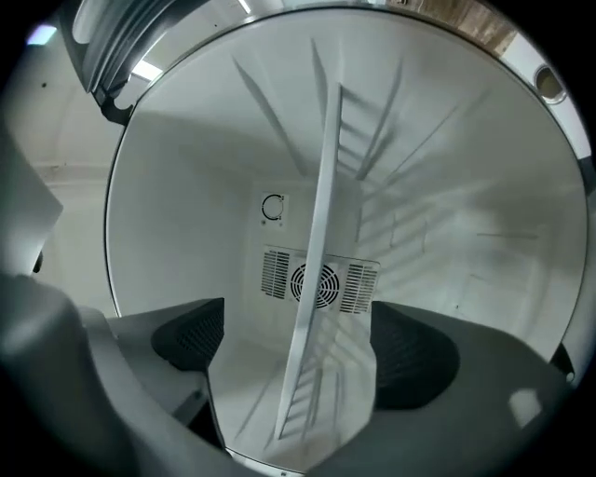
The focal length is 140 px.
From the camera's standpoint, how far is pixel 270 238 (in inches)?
8.99

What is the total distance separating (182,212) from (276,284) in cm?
17.4

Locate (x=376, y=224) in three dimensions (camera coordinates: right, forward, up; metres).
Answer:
(0.126, 0.205, 0.017)

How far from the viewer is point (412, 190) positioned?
0.574 ft

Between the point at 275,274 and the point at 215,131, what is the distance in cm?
21.0

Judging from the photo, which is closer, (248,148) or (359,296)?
(248,148)

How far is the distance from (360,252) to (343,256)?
3.0cm

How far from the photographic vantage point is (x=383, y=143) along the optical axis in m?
0.10

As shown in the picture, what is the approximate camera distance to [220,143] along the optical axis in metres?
0.12

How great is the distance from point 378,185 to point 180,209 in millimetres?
262

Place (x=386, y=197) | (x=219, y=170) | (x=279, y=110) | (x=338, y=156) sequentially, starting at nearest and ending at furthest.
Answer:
(x=279, y=110) → (x=338, y=156) → (x=219, y=170) → (x=386, y=197)

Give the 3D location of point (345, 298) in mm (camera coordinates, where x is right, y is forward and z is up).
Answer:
(82, 218, -106)

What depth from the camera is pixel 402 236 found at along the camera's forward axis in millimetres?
197

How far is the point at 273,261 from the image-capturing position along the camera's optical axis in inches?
9.03

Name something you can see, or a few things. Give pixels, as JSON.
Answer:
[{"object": "shelf", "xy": [312, 279]}]

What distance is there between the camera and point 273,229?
226 mm

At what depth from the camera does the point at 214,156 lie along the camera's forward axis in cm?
14.7

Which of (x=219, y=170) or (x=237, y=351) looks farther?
(x=237, y=351)
